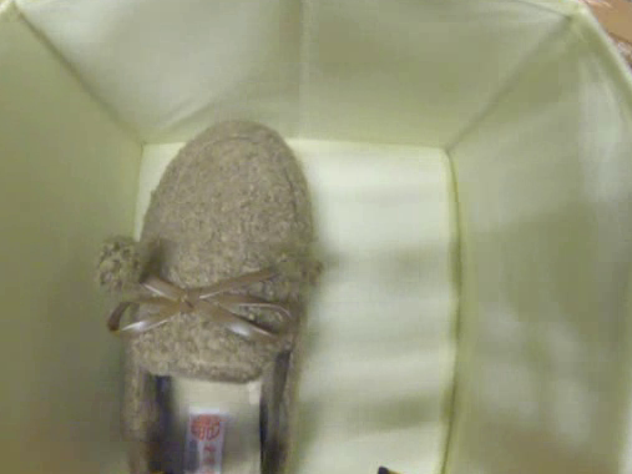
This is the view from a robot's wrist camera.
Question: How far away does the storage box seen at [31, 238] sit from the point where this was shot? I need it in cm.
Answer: 13.1 centimeters.

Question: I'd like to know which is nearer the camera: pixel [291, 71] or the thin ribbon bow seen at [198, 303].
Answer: The thin ribbon bow seen at [198, 303].

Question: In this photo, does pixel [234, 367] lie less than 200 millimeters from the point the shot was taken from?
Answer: Yes.

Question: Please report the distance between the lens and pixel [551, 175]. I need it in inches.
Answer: 5.7 inches.

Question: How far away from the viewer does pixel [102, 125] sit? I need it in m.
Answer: 0.187 meters.

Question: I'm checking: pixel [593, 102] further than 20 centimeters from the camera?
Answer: No.

